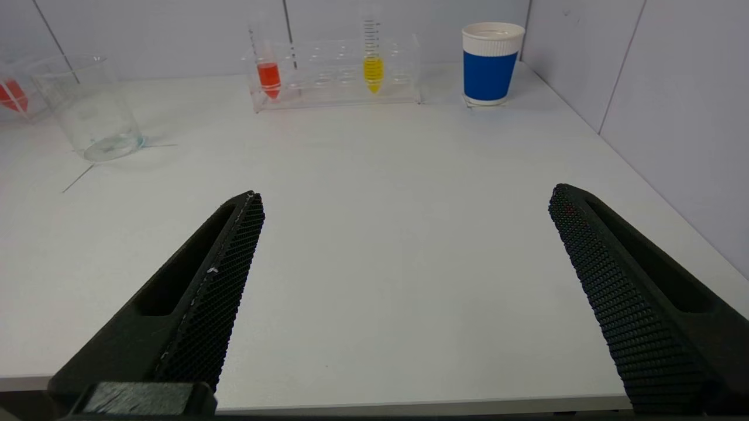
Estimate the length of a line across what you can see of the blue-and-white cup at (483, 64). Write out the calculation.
Actual size ≈ 6.4 cm
Endpoints: (463, 64), (514, 64)
Size in pixels = 514 − 463 = 51 px
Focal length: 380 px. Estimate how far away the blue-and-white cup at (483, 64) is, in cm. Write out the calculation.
Distance = focal length × actual size / size in pixels = 380 × 6.4 / 51 = 47.7 cm
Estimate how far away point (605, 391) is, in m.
0.21
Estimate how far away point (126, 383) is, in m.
0.06
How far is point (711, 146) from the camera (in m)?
0.30
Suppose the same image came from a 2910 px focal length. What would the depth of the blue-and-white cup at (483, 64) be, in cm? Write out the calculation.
Distance = focal length × actual size / size in pixels = 2910 × 6.4 / 51 = 365.2 cm
